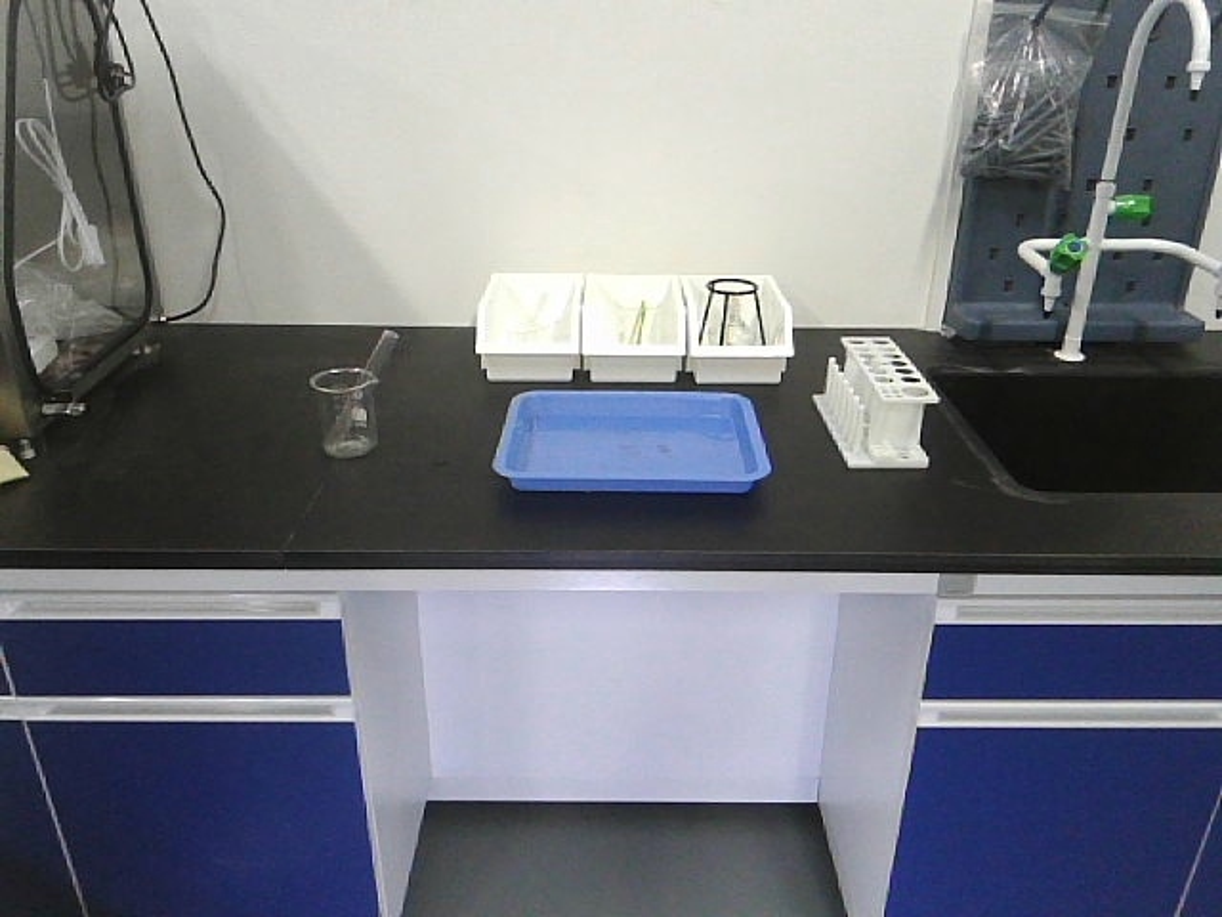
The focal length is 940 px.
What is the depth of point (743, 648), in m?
1.51
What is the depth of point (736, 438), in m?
1.23
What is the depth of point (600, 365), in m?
1.41
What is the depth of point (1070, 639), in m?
1.07
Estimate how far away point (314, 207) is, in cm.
160.2
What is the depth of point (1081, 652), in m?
1.08
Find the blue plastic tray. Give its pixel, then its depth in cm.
(550, 442), 123.9 cm
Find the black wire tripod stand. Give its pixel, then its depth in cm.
(728, 287), 156.2 cm
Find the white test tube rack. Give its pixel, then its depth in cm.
(871, 405), 117.2 cm
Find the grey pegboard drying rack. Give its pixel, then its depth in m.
(1138, 109), 1.461 m
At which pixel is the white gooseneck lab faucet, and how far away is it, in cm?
(1054, 258), 127.4 cm
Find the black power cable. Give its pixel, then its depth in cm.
(212, 170), 158.0 cm
